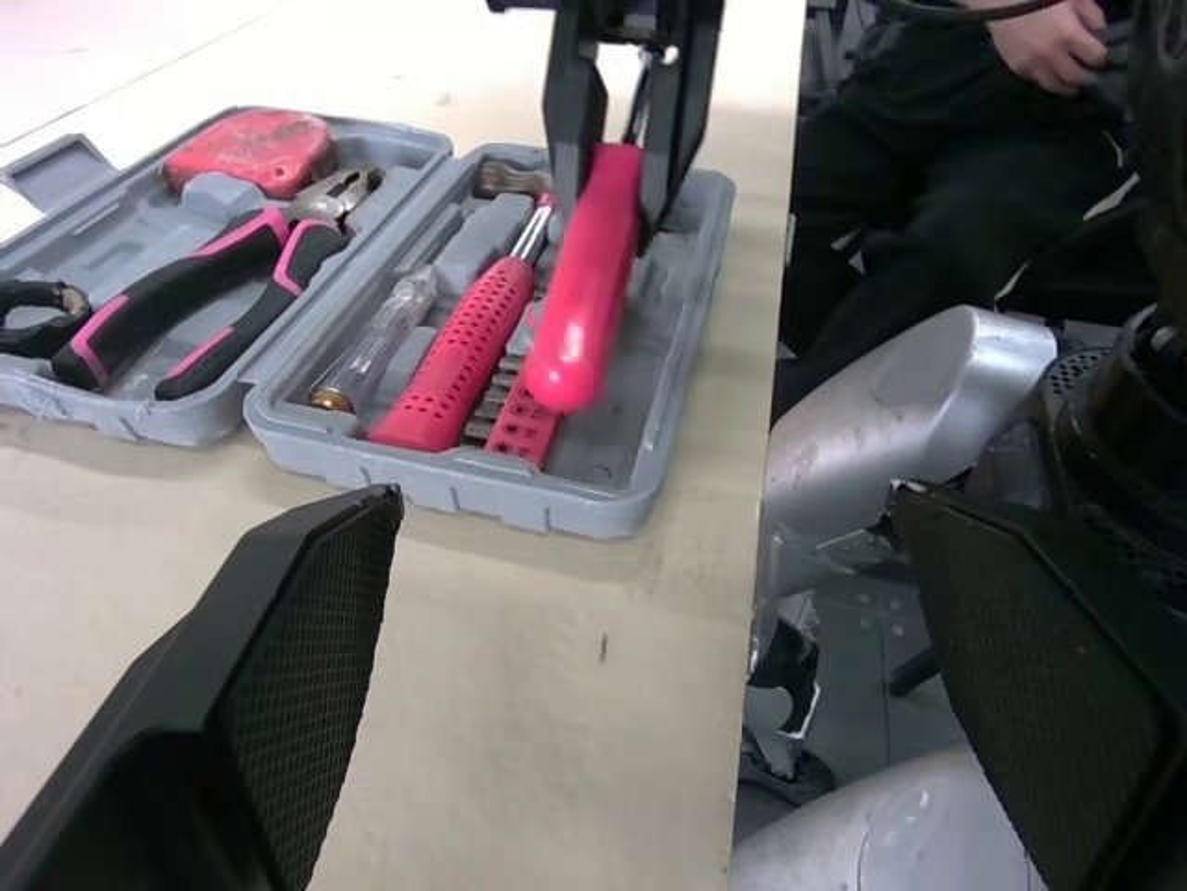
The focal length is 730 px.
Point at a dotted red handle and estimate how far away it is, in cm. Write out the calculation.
Location: (453, 355)
Endpoints: (434, 340), (490, 379)
Size in the image = sqrt((490 - 434)^2 + (379 - 340)^2) = 68 px
Physical size ≈ 2.3 cm
Distance from the camera = focal length * physical size / size in the image = 730 * 2.3 / 68 = 24.7 cm
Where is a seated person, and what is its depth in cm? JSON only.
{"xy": [1039, 58], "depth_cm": 73.3}
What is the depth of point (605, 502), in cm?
18.0
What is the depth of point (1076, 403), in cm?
24.9
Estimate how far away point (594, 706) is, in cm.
16.4
